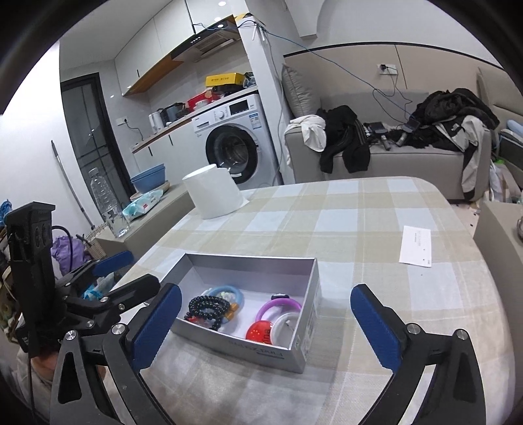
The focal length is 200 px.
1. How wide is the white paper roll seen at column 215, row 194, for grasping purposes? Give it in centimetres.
Roughly 11.7 centimetres.
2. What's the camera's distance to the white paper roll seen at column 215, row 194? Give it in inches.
It's 18.8 inches away.
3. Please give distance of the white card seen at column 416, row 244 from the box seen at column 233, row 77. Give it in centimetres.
Around 154.6 centimetres.
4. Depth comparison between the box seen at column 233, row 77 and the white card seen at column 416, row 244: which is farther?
The more distant is the box.
